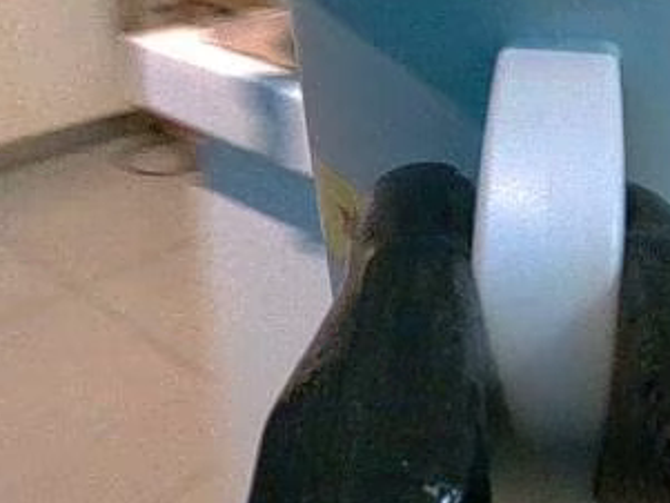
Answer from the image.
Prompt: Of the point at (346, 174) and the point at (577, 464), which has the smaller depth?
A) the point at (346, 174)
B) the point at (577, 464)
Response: B

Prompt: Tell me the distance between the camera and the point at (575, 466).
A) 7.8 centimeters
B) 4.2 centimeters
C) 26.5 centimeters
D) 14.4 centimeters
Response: A

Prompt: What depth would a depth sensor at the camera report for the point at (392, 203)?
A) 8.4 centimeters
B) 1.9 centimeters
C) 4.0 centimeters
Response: A

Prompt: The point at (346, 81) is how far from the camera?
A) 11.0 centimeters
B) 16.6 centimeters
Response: A

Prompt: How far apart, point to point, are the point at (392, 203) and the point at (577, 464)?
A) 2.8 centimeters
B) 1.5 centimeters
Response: A

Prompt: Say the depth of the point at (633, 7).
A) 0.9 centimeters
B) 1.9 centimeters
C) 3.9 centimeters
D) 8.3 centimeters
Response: D

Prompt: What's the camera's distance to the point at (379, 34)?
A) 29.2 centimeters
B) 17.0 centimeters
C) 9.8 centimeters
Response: C

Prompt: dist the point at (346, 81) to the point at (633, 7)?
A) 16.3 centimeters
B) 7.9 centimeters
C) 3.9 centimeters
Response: C

